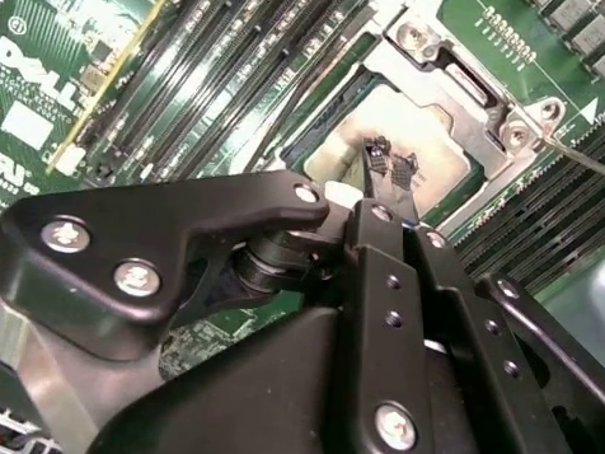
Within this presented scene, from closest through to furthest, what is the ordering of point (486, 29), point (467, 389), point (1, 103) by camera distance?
point (467, 389) → point (486, 29) → point (1, 103)

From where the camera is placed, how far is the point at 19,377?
75 mm

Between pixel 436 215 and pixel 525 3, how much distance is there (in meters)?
0.072

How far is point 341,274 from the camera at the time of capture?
114 millimetres

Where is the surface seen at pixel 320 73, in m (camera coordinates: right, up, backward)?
(0.006, 0.046, -0.150)

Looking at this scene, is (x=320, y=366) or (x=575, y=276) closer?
(x=320, y=366)

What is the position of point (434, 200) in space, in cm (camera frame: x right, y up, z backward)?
(4.3, 0.9, -16.3)

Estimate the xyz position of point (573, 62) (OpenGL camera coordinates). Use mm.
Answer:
(82, 50, -144)

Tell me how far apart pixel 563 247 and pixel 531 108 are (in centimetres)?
5.7

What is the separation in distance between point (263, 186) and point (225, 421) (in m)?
0.059

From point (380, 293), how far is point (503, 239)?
0.105 m

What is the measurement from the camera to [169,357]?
0.221 metres

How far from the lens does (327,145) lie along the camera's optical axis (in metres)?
0.157

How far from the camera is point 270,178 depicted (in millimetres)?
117

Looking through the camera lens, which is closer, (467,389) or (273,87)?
(467,389)

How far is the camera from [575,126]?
0.155m

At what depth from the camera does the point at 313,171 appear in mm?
161

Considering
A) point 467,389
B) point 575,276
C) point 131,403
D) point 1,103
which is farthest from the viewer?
point 575,276

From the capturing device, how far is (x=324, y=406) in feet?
0.236

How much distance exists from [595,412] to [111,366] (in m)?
0.088

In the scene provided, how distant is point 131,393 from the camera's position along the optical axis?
6.9 cm

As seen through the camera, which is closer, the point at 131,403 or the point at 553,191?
the point at 131,403

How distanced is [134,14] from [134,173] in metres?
0.049
